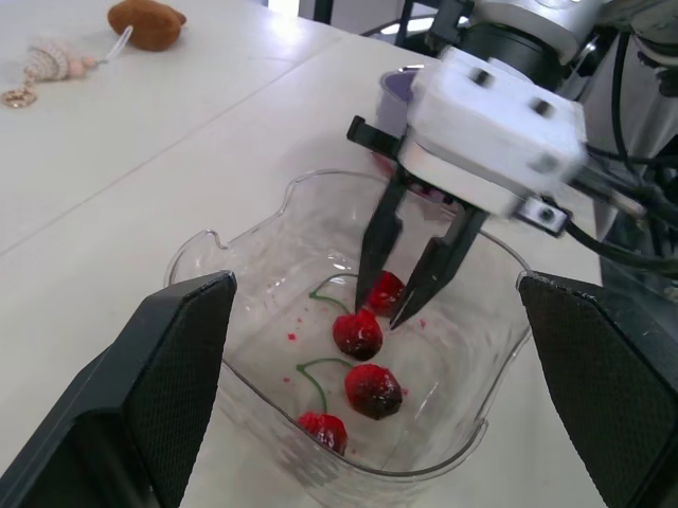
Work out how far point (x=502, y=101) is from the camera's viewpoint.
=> 11.9 centimetres.
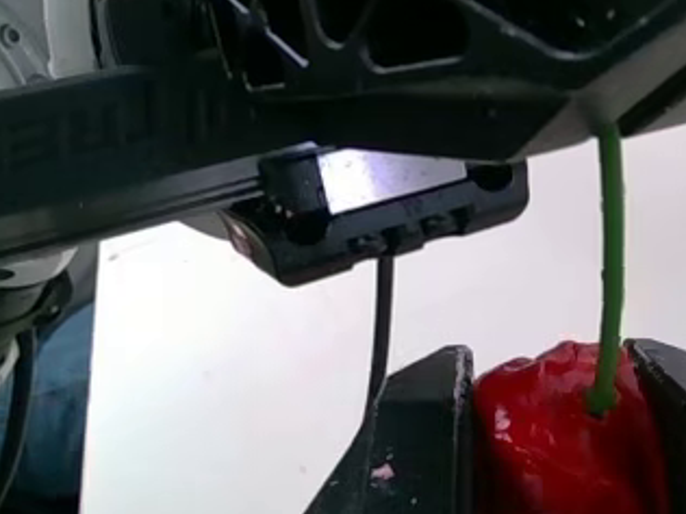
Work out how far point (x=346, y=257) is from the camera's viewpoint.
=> 10.7 centimetres.
